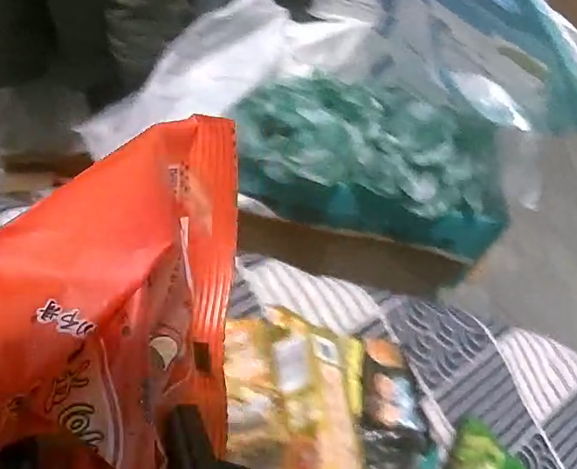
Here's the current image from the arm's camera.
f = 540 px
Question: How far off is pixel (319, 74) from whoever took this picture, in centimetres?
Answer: 49.7 cm

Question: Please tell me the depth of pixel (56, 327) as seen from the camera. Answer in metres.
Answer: 0.089 m

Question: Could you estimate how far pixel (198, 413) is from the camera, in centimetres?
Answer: 10.8 cm

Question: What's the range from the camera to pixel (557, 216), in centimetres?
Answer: 118.0 cm

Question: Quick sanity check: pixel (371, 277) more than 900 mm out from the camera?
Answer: nope

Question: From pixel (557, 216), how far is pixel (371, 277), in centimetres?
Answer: 82.4 cm

